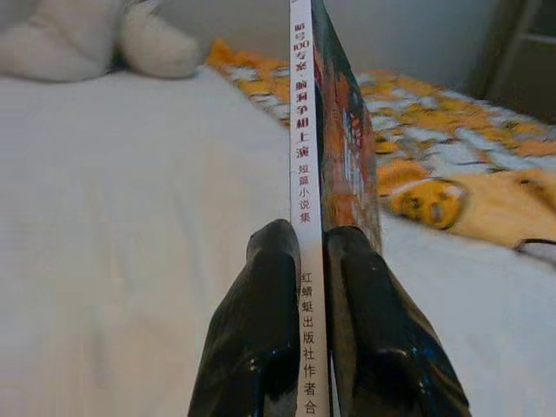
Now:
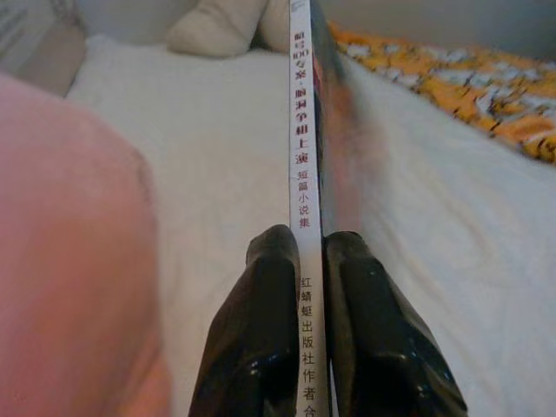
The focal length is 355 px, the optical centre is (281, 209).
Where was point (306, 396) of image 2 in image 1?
moved
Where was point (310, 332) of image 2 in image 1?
moved
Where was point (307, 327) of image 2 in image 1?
moved
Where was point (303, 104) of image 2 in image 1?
moved
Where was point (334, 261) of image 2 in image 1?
on the gripper
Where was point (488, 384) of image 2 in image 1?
out of view
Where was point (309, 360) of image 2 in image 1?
moved
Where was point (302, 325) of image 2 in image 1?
moved
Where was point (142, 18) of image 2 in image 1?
out of view
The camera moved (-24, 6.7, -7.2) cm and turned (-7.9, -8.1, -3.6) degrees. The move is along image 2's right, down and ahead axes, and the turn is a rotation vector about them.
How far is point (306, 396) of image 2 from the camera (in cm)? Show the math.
Same point in image 1: it moved, so can't triangulate
Depth by eye ~ 7.8 cm
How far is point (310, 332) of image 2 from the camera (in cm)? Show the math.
Same point in image 1: it moved, so can't triangulate
Depth by eye ~ 8.3 cm
